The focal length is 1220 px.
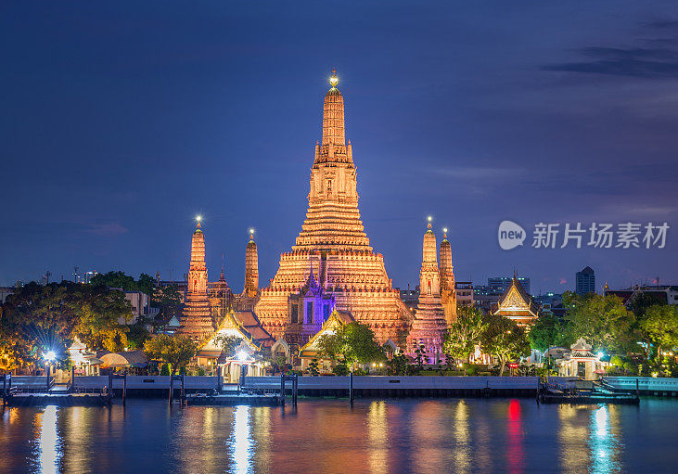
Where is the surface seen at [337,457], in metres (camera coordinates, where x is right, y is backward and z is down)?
(-0.11, -74.90, 13.51)

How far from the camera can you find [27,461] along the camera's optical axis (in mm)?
72310

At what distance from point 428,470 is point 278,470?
872 cm

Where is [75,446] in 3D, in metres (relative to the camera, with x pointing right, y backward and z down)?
(-16.81, -78.01, 13.38)

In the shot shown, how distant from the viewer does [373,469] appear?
233 feet

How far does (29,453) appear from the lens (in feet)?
247

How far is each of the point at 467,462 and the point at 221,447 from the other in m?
15.9

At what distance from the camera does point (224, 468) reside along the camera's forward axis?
70681mm

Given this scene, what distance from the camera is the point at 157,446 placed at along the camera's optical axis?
7866 centimetres

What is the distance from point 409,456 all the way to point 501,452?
6.49 metres

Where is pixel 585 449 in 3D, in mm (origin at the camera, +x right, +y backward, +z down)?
(16019, -79543, 13794)

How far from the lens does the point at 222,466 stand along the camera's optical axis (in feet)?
235

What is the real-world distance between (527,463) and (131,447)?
25.0m

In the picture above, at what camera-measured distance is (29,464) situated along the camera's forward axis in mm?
71249

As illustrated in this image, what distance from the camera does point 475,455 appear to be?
76443 millimetres

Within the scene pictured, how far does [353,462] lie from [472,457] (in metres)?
7.72

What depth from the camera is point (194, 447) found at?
78.3 m

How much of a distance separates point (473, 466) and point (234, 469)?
14.2m
